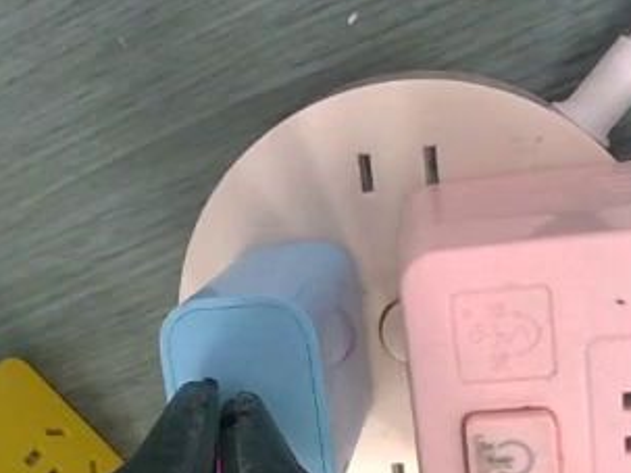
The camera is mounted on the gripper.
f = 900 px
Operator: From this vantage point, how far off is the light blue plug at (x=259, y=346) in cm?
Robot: 14.0 centimetres
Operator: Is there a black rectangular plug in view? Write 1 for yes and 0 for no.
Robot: 0
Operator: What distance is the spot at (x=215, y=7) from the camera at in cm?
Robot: 20.4 centimetres
